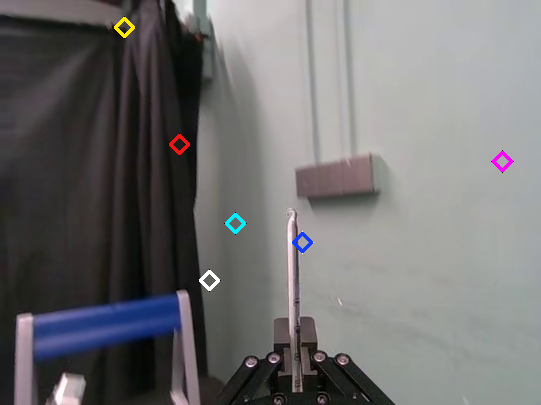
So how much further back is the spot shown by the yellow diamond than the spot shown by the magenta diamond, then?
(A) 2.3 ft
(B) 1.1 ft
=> (A) 2.3 ft
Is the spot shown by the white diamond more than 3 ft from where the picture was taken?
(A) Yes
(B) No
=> (A) Yes
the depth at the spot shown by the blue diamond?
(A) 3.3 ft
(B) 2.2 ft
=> (A) 3.3 ft
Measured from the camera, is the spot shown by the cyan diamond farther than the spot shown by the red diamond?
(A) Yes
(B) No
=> (A) Yes
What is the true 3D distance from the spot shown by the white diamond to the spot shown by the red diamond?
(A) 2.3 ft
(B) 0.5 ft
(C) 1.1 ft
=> (A) 2.3 ft
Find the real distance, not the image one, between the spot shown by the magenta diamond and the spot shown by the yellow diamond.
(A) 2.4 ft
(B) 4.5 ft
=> (B) 4.5 ft
